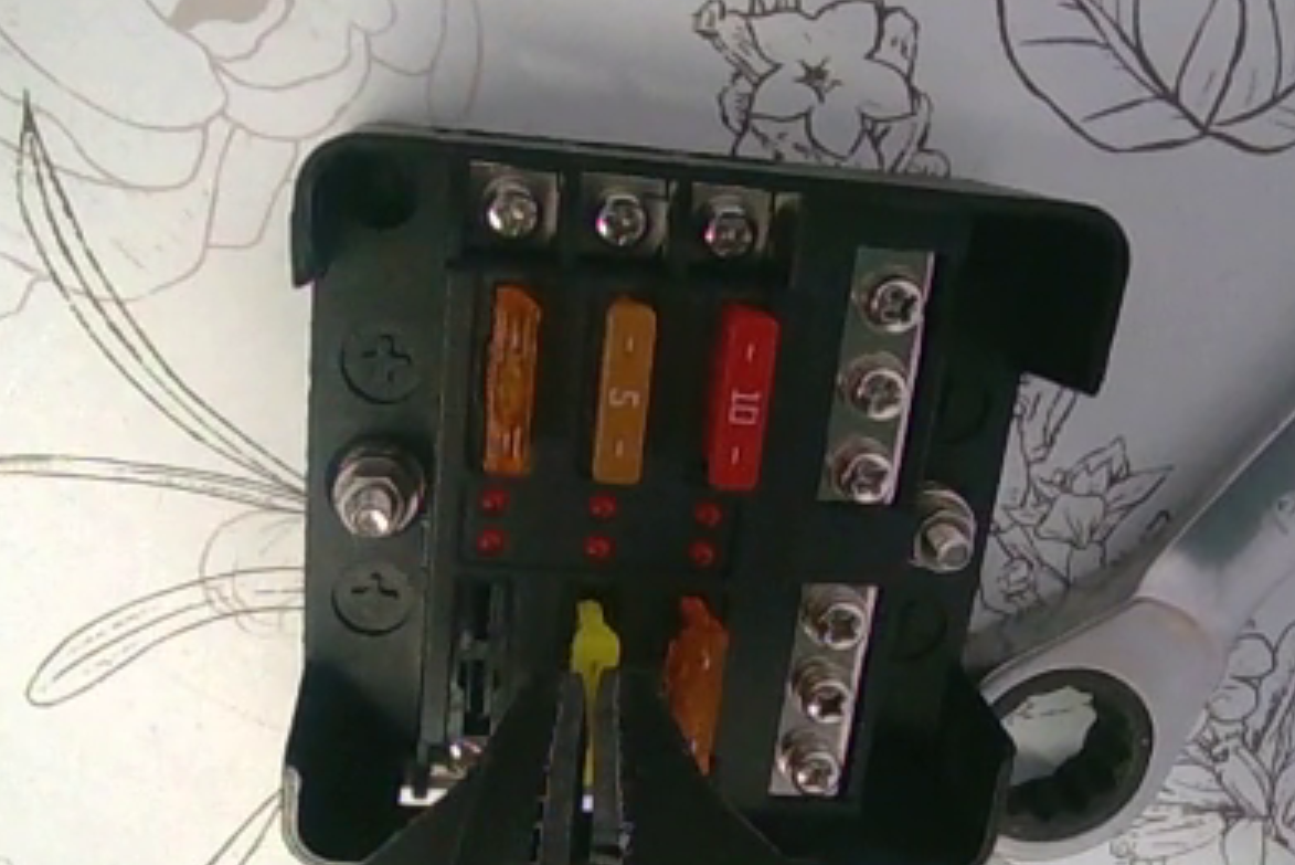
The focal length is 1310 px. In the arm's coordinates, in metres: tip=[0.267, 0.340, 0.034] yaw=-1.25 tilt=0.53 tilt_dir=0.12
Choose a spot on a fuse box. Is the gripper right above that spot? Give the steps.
Fuse box: pixel (667, 412)
Spot straight below the gripper: (531, 588)
Gap right in the image ≈ 0.015 m
Gap up in the image ≈ 0.031 m
Image right, in the arm's axes = (cos(yaw), sin(yaw)) = (cos(-1.25), sin(-1.25)) = (0.315, -0.949)
Image up, in the arm's axes = (-sin(yaw), cos(yaw)) = (0.949, 0.315)
Move = gap right * image right + gap up * image up = 0.015 * (0.315, -0.949) + 0.031 * (0.949, 0.315) = (0.034, -0.004) m
New position = tip + move = (0.267, 0.340) + (0.034, -0.004) = (0.301, 0.336) m
Distance to move = sqrt(0.034^2 + (-0.004)^2) = 0.034 m
Lined up (within 0.02 m)? 0.034 >= 0.02, so no
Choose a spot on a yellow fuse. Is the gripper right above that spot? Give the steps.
Yellow fuse: pixel (630, 323)
Spot straight below the gripper: (531, 588)
Gap right in the image ≈ 0.010 m
Gap up in the image ≈ 0.042 m
Image right, in the arm's axes = (cos(yaw), sin(yaw)) = (cos(-1.25), sin(-1.25)) = (0.315, -0.949)
Image up, in the arm's axes = (-sin(yaw), cos(yaw)) = (0.949, 0.315)
Move = gap right * image right + gap up * image up = 0.010 * (0.315, -0.949) + 0.042 * (0.949, 0.315) = (0.043, 0.004) m
New position = tip + move = (0.267, 0.340) + (0.043, 0.004) = (0.310, 0.344) m
Distance to move = sqrt(0.043^2 + 0.004^2) = 0.043 m
Lined up (within 0.02 m)? 0.043 >= 0.02, so no
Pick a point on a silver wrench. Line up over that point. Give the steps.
Silver wrench: pixel (1144, 661)
Spot straight below the gripper: (531, 588)
Gap right in the image ≈ 0.084 m
Gap up in the image ≈ -0.010 m
Image right, in the arm's axes = (cos(yaw), sin(yaw)) = (cos(-1.25), sin(-1.25)) = (0.315, -0.949)
Image up, in the arm's axes = (-sin(yaw), cos(yaw)) = (0.949, 0.315)
Move = gap right * image right + gap up * image up = 0.084 * (0.315, -0.949) + (-0.010) * (0.949, 0.315) = (0.017, -0.083) m
New position = tip + move = (0.267, 0.340) + (0.017, -0.083) = (0.284, 0.257) m
Distance to move = sqrt(0.017^2 + (-0.083)^2) = 0.085 m
Lined up before the move (within 0.02 m)? 0.085 >= 0.02, so no
